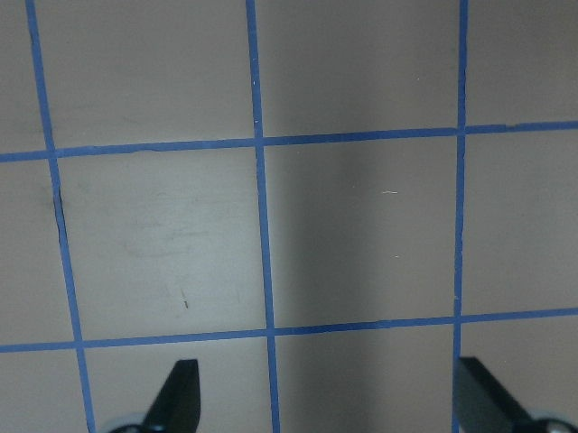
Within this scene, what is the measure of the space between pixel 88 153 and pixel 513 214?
1.701ft

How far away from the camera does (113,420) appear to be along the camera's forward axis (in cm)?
54.5

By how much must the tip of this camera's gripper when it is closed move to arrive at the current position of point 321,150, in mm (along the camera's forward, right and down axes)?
(336, 21, -137)

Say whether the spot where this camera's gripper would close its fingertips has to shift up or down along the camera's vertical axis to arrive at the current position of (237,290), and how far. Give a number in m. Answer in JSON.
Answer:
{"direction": "down", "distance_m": 0.034}

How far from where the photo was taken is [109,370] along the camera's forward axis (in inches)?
20.98

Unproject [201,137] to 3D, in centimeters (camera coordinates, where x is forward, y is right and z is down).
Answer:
(48.9, -10.7, -9.2)

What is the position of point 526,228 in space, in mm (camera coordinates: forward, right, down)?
(522, 292, 16)

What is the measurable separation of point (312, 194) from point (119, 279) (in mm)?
258

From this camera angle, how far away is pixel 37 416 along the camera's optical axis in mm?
540

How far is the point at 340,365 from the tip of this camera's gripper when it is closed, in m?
0.411

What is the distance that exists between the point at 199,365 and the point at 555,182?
50.3cm

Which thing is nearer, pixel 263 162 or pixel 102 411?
pixel 263 162

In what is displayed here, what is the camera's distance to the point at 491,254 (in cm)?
52.6

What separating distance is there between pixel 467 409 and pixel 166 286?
439 millimetres

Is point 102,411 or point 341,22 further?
point 102,411

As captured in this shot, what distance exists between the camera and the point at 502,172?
50.9 centimetres

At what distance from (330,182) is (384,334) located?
0.686ft

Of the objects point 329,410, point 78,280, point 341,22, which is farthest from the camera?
point 329,410

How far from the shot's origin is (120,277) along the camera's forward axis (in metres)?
0.513

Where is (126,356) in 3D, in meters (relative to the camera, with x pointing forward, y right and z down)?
(0.531, -0.211, 0.180)

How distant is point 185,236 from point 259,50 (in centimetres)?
23.6

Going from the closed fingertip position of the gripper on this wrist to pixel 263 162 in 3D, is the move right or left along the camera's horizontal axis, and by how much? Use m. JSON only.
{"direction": "left", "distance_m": 0.047}

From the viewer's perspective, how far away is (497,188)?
1.680 feet

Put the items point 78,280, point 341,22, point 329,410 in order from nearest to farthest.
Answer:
point 341,22
point 78,280
point 329,410

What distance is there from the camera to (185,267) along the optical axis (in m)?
0.514

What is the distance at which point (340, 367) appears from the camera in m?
0.544

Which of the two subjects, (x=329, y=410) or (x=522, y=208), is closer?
(x=522, y=208)
